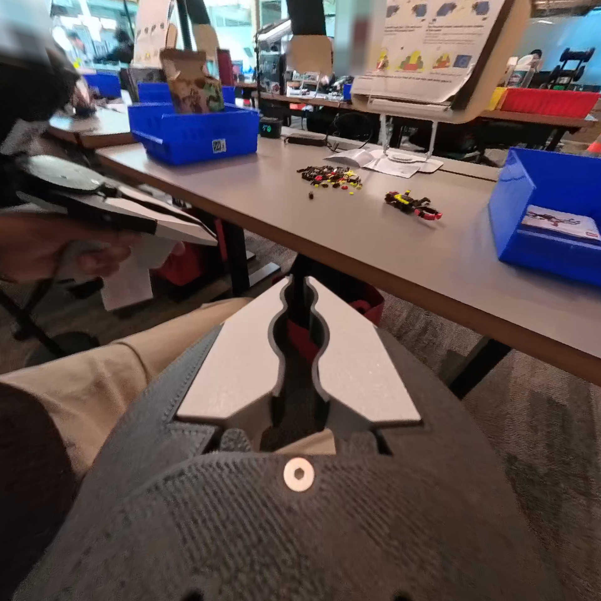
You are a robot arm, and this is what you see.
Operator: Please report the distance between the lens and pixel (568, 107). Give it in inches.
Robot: 53
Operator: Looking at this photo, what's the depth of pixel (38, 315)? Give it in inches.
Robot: 46
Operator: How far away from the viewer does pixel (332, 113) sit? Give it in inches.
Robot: 81
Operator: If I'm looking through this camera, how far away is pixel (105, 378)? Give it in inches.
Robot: 13
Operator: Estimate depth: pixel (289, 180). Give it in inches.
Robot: 23
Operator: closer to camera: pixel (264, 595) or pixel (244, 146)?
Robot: pixel (264, 595)
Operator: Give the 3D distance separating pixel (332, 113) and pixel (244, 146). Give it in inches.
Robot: 68
